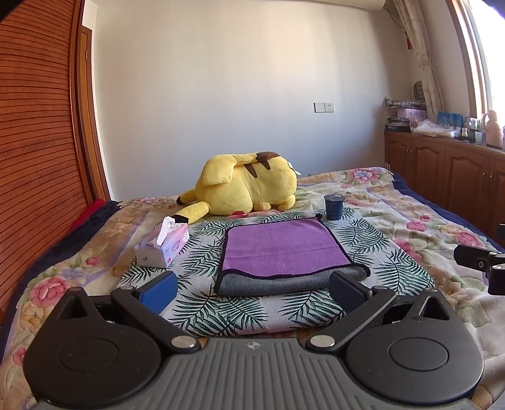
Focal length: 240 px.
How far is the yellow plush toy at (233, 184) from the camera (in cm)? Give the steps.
Actual size ≈ 21.3 cm
Endpoints: (229, 154), (237, 211)
Size in pixels = √((237 − 229)² + (211 − 154)²) = 58 px
Distance = focal length × actual size ÷ size in pixels = 240 × 21.3 ÷ 58 = 88.1 cm
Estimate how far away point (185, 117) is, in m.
1.67
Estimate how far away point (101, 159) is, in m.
1.66
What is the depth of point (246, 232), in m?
0.66
